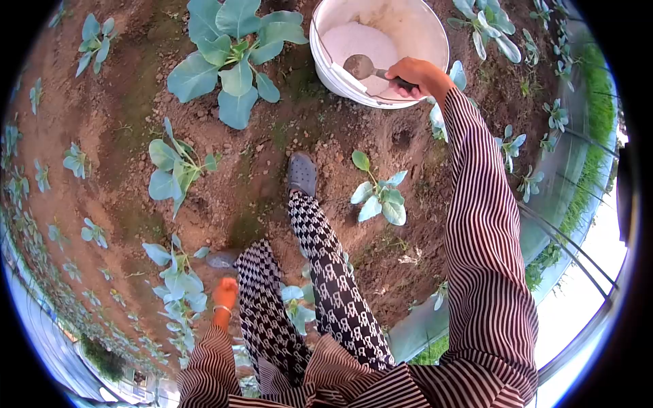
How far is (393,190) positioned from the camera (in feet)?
2.360

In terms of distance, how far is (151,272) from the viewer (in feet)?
3.225

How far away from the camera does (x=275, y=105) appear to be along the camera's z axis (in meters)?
0.649

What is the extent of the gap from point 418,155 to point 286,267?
816mm

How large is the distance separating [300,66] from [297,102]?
5.34 inches

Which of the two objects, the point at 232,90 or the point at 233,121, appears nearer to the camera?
the point at 232,90

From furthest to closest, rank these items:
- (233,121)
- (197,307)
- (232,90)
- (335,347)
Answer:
(197,307), (233,121), (232,90), (335,347)

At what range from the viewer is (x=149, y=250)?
0.652 meters

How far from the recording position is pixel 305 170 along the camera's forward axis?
0.774m

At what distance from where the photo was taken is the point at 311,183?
0.790 m

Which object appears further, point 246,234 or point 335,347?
point 246,234

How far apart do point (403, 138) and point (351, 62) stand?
44.1 centimetres

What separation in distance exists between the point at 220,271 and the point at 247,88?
0.971 m

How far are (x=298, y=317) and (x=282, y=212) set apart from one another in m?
0.612

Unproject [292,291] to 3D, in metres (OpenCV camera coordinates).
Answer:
(-0.112, 0.487, 0.967)

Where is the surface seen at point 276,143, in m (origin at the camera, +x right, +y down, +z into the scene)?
(-0.143, -0.191, 0.754)

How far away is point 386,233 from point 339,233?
1.038ft

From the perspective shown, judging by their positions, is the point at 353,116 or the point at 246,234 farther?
the point at 246,234

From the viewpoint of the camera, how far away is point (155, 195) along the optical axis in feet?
1.892

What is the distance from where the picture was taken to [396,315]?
1562 mm

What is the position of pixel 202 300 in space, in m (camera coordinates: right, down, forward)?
(-0.599, 0.566, 0.891)

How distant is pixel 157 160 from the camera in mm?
487

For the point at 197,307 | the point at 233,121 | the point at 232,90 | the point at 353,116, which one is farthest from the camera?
the point at 197,307
